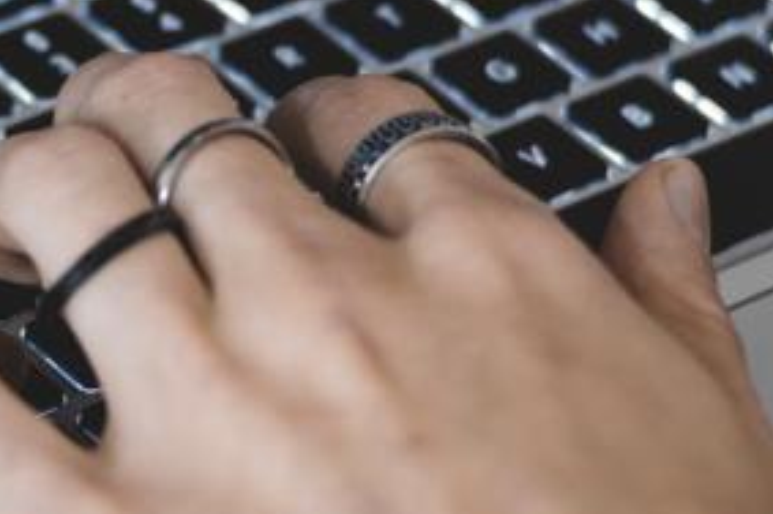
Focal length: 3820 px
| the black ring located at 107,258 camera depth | 40cm |
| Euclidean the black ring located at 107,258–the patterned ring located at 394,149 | 4cm |
